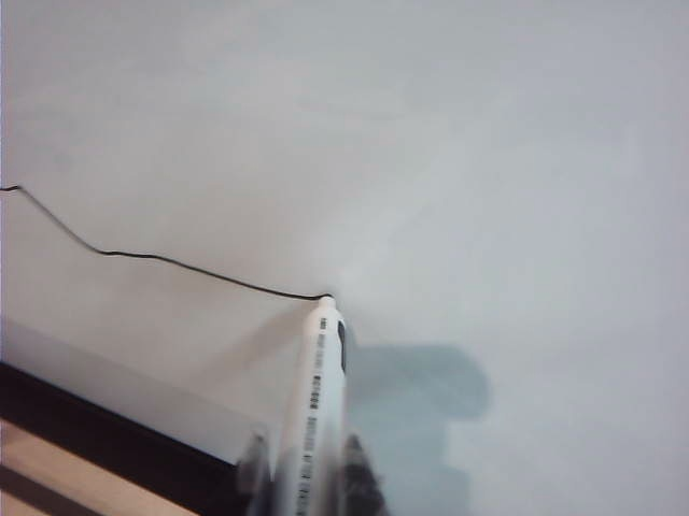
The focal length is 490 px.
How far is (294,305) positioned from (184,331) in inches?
3.20

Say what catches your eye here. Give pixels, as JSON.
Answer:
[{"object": "pen", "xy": [319, 387]}]

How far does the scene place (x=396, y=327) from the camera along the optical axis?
0.20 metres

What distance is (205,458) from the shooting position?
0.35 m

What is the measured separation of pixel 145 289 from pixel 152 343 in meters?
0.04

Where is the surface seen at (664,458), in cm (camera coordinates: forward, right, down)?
(18.2, 11.7, 7.5)

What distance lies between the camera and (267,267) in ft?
0.68

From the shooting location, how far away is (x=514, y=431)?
20.4 centimetres

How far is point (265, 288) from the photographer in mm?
214

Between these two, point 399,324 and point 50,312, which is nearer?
point 399,324

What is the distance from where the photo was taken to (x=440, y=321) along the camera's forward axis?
0.19m

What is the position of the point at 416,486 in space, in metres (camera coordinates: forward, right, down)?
(0.258, 0.034, 0.121)

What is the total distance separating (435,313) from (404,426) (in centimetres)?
7.6

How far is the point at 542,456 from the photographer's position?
206 millimetres

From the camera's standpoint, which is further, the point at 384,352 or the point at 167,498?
the point at 167,498

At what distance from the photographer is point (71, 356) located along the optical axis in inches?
12.75
